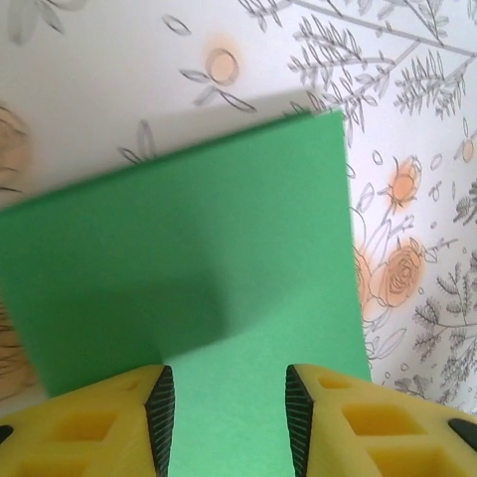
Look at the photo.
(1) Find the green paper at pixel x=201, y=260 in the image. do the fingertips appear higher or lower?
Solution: Lower.
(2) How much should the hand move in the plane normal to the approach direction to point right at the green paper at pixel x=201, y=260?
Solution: 0.7 cm to the left; 2.5 cm up.
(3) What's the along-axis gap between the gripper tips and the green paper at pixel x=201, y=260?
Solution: About 1.6 cm.
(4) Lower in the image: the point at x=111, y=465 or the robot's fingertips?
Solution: The point at x=111, y=465.
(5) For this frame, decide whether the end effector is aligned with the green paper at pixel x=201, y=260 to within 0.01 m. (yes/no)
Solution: No.
